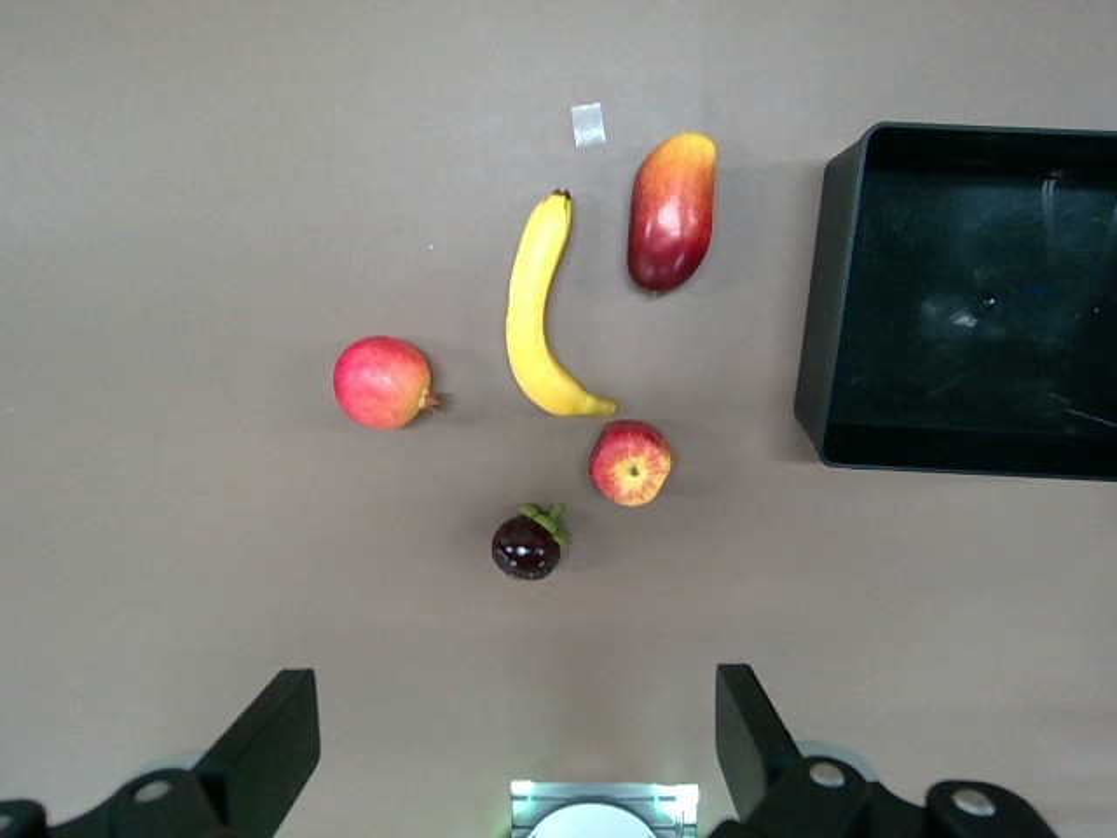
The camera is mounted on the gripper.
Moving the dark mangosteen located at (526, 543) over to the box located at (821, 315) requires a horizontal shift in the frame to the right.
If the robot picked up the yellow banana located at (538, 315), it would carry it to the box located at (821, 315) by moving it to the right in the frame.
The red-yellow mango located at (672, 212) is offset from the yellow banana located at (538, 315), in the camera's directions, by 10.2 cm right, 6.9 cm up and 4.7 cm back.
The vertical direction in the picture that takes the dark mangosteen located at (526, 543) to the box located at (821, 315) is up.
